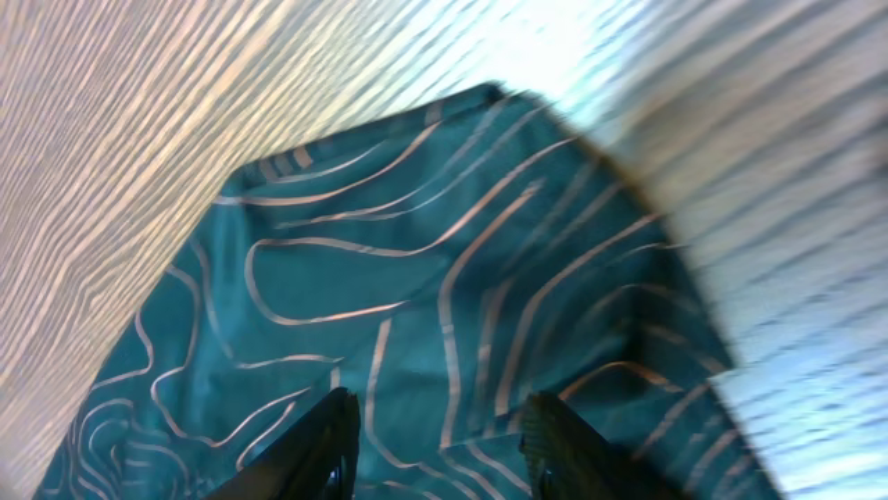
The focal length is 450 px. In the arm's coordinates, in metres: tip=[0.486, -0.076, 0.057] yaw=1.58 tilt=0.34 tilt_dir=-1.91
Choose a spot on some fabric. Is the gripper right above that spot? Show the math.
Fabric: pixel (426, 263)
Spot straight below the gripper: (496, 303)
Error right in the image: about -0.025 m
Error up in the image: about 0.010 m
Image right, in the arm's axes = (cos(yaw), sin(yaw)) = (cos(1.58), sin(1.58)) = (-0.009, 1.000)
Image up, in the arm's axes = (-sin(yaw), cos(yaw)) = (-1.000, -0.009)
Move = error right * image right + error up * image up = -0.025 * (-0.009, 1.000) + 0.010 * (-1.000, -0.009) = (-0.010, -0.025) m
Target = tip + move = (0.486, -0.076) + (-0.010, -0.025) = (0.476, -0.101) m
Length of the move = sqrt((-0.010)^2 + (-0.025)^2) = 0.027 m
Lined up (within 0.02 m)? 0.027 >= 0.02, so no
